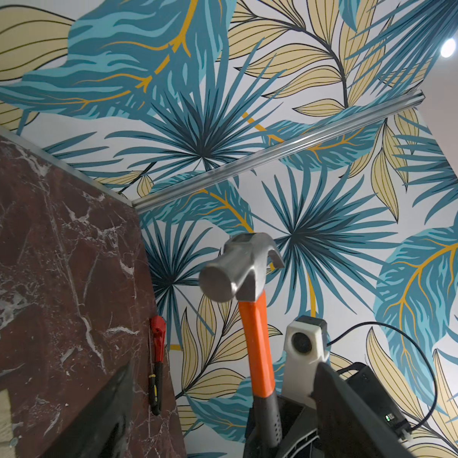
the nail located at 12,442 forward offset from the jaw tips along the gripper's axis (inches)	3.2
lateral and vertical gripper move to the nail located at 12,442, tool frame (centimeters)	left: 22.0, then down: 21.9
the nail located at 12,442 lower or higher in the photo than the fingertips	lower
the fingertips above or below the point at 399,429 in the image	above
